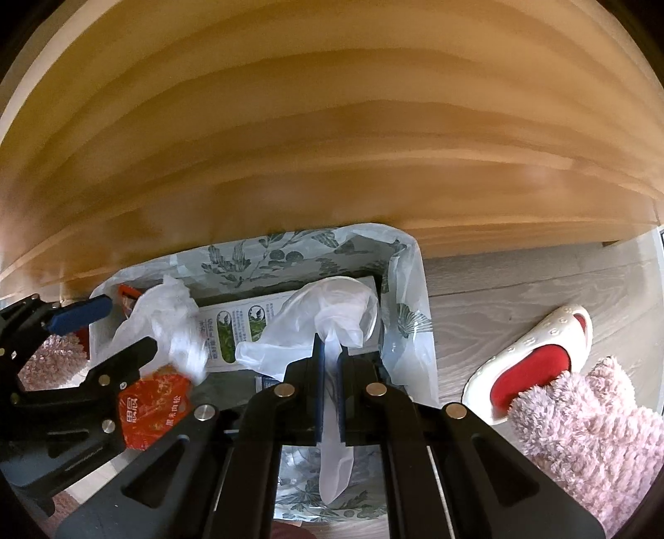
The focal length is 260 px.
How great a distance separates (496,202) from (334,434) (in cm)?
15.1

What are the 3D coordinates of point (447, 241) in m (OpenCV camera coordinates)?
(0.094, -0.023, 0.195)

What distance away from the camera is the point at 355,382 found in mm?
84

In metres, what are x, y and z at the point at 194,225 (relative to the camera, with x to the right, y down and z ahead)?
(-0.073, -0.024, 0.121)

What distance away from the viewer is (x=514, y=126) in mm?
64

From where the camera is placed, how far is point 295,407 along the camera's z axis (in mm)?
73

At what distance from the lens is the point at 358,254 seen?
18.3 cm

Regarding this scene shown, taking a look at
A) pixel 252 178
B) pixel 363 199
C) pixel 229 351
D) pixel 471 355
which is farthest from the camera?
pixel 471 355

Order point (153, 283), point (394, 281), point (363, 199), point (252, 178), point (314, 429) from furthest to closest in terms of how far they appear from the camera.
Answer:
point (153, 283) → point (394, 281) → point (363, 199) → point (252, 178) → point (314, 429)

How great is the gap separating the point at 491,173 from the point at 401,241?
0.063 metres

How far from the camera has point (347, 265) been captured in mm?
212

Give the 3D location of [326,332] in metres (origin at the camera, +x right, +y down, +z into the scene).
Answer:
(-0.002, 0.027, 0.109)

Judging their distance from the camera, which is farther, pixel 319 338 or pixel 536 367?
pixel 536 367

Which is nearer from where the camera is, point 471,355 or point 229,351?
point 229,351

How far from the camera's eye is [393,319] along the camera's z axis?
0.485 feet

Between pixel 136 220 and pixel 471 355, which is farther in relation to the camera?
pixel 471 355

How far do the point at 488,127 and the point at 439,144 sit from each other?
0.020 m

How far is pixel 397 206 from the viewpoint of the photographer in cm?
12.9

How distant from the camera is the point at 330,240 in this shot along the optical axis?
0.478 ft

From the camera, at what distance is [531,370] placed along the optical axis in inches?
9.52

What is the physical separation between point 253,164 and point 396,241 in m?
0.088

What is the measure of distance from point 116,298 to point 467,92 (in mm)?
264
